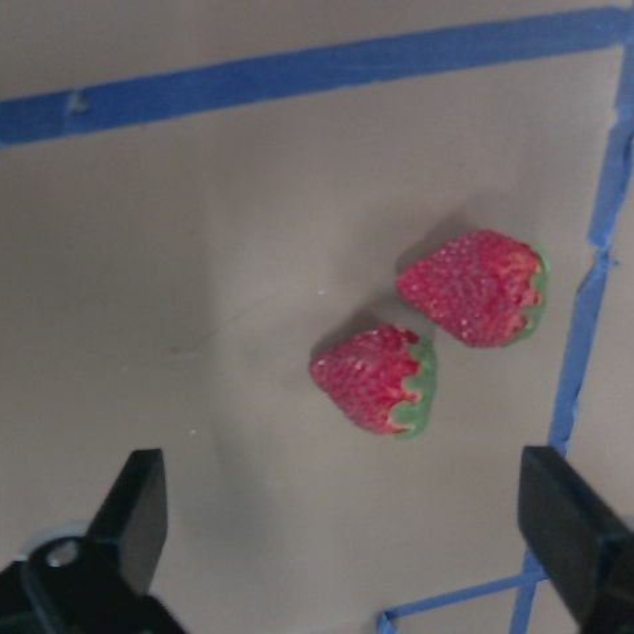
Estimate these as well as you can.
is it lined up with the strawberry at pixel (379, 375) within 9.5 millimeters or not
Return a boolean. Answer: false
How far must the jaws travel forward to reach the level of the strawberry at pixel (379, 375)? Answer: 10 millimeters
